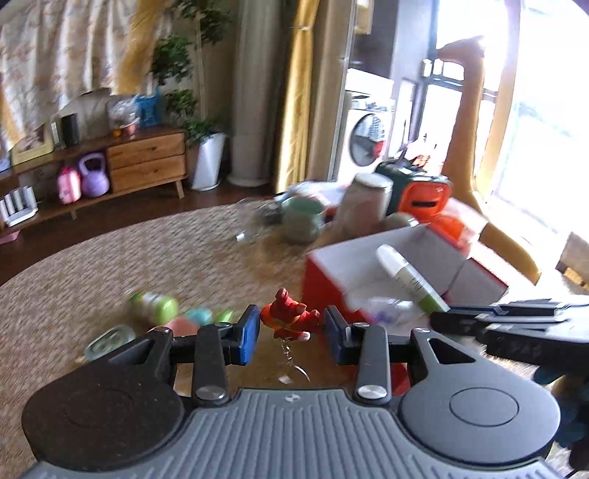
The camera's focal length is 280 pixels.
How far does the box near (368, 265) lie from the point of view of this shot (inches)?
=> 17.9in
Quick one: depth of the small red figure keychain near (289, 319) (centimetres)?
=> 14.1cm
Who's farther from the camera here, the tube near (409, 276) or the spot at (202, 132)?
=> The spot at (202, 132)
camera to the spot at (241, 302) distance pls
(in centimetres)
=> 42.9cm
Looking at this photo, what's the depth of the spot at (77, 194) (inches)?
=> 50.2in
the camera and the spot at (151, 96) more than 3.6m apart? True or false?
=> False
